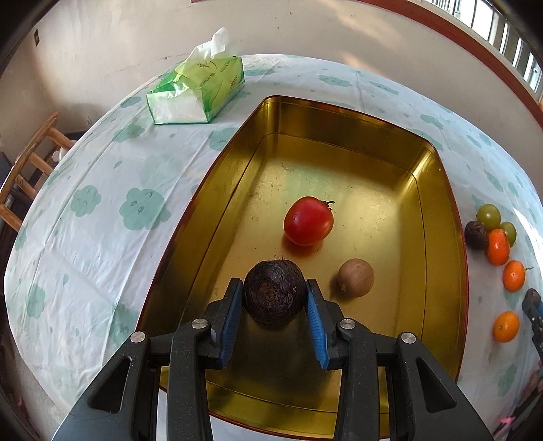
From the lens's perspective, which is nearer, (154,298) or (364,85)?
(154,298)

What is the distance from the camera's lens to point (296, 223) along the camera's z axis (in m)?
0.133

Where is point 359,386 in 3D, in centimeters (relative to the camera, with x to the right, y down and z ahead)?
(2.5, 4.5, 4.3)

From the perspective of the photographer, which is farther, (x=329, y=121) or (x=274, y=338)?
(x=329, y=121)

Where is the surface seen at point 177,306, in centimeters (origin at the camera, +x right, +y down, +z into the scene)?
(-5.9, 4.7, 11.3)

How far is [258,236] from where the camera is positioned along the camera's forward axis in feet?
0.505

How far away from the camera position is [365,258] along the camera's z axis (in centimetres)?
14.7

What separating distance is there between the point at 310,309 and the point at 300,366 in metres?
0.047

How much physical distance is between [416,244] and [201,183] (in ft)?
0.583

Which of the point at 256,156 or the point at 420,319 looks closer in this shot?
the point at 420,319

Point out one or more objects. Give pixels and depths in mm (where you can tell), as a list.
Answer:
- red tomato (308, 221): 131 mm
- small brown fruit (356, 277): 118 mm
- gold tin (441, 189): 130 mm
- dark wrinkled passion fruit (274, 292): 108 mm
- green tissue pack (197, 90): 191 mm
- wooden chair (43, 164)

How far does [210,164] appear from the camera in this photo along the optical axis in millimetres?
192

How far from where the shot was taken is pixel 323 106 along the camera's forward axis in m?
0.167

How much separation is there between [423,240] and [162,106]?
332 mm

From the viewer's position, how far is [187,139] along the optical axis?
8.38 inches

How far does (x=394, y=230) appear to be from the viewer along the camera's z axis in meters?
0.159

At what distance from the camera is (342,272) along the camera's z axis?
0.123 meters

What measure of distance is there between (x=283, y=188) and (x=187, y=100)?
0.543ft
